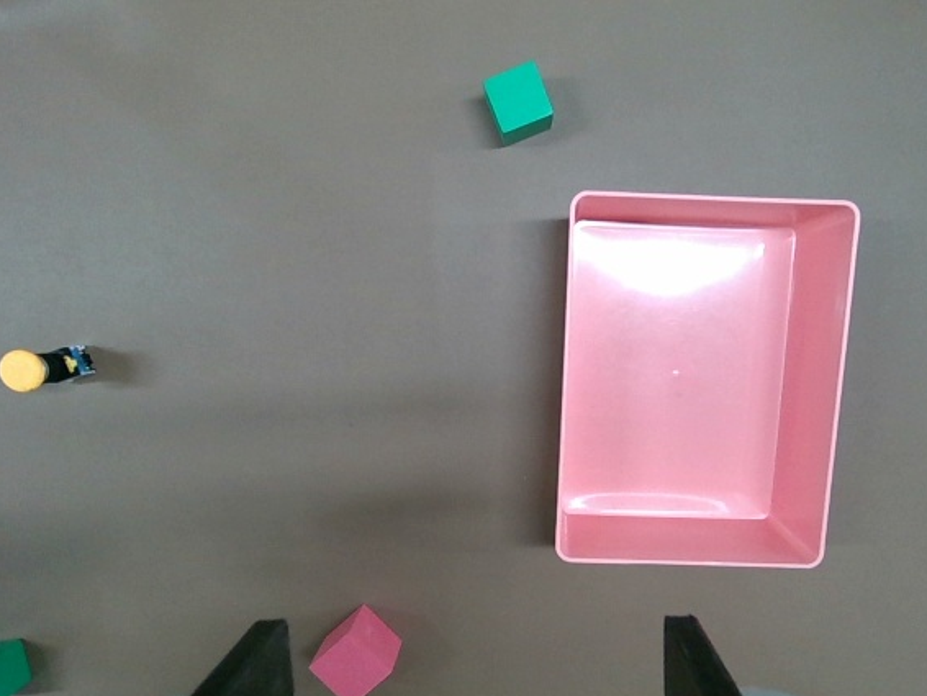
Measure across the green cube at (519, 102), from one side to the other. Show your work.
True span ~ 4.9 cm
Edges: (493, 112), (545, 93)
Apparent span = sqrt((545 - 493)**2 + (112 - 93)**2) = 55 px
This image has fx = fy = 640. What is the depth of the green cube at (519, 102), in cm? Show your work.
Depth = focal length * true span / apparent span = 640 * 4.9 / 55 = 57.0 cm
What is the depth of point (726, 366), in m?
0.64
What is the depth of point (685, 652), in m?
0.13
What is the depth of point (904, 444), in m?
0.65
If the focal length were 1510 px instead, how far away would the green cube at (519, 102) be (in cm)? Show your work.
Depth = focal length * true span / apparent span = 1510 * 4.9 / 55 = 134.5 cm
